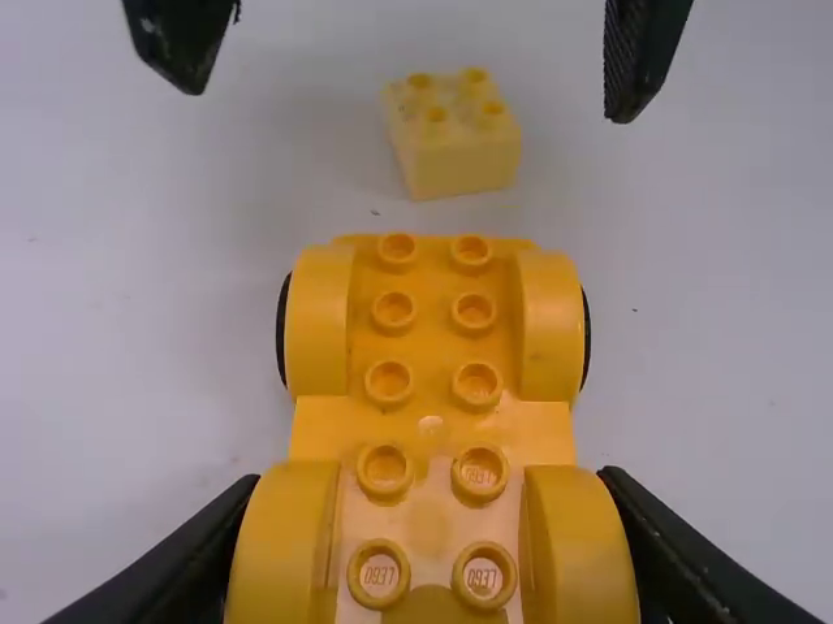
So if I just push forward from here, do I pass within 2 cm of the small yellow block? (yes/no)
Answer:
No
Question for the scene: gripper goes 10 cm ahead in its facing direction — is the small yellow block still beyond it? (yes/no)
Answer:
No
